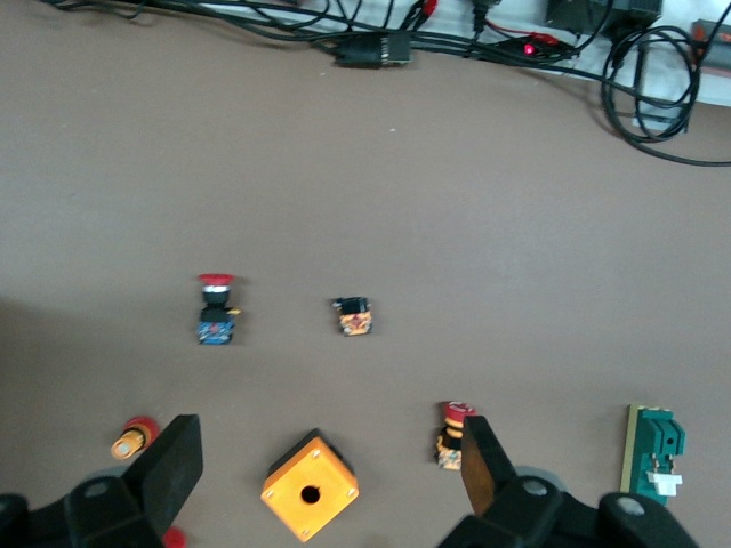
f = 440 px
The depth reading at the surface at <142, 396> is fifty-one centimetres.
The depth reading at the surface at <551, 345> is fifty-six centimetres.
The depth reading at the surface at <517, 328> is fifty-five centimetres.
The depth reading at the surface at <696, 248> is fifty-eight centimetres.
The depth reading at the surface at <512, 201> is fifty-five centimetres.
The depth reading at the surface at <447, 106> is fifty-four centimetres.
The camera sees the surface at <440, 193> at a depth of fifty-four centimetres.
